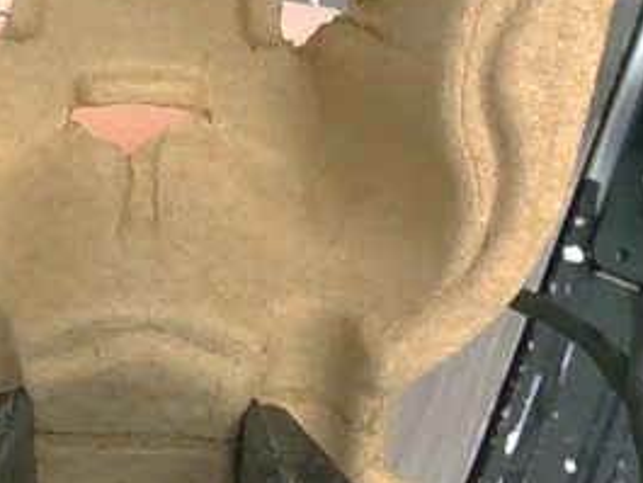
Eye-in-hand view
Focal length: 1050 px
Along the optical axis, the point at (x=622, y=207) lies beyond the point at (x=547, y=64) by 40.9 centimeters.
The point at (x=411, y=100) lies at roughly 13.8 centimeters from the camera.
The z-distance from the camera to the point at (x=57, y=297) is 13.7 centimeters.
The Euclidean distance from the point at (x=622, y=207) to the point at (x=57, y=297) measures 43.7 centimeters.
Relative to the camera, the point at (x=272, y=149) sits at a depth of 15.7 centimeters.
